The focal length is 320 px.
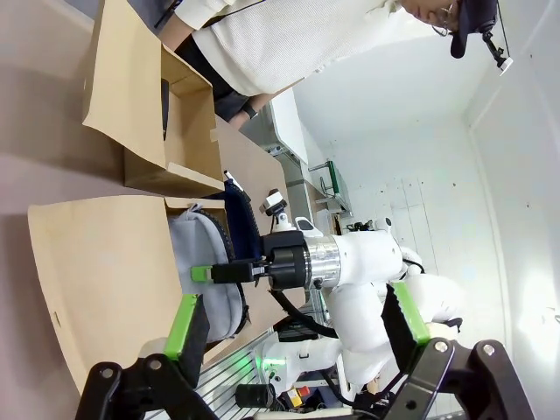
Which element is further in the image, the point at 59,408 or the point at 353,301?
the point at 353,301

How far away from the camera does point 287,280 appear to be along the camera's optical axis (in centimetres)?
47.8

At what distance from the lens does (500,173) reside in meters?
2.647

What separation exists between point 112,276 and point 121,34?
0.956ft

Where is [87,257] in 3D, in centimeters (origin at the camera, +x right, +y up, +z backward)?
(-20.0, -4.5, -28.6)

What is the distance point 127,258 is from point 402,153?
3349mm

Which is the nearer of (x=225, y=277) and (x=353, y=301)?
(x=225, y=277)

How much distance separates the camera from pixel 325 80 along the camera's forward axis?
2.490m

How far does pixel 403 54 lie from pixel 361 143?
4.240ft

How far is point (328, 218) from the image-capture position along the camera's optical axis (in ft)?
7.912

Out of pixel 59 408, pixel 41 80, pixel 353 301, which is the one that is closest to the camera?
pixel 59 408

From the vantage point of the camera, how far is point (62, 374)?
0.273 metres

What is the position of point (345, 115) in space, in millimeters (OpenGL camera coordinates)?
(651, 983, -3019)

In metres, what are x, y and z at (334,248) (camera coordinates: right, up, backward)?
(0.087, -0.053, -0.499)

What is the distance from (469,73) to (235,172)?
272.4 cm

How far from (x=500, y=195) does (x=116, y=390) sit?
3.491 meters

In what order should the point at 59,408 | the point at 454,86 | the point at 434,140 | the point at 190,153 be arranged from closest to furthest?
the point at 59,408 < the point at 190,153 < the point at 454,86 < the point at 434,140

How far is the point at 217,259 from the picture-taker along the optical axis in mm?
471

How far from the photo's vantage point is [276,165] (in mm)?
1235

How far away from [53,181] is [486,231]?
3544mm

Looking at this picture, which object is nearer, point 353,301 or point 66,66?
point 66,66

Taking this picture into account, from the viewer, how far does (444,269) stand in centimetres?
296.8

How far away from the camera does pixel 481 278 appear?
2817 millimetres
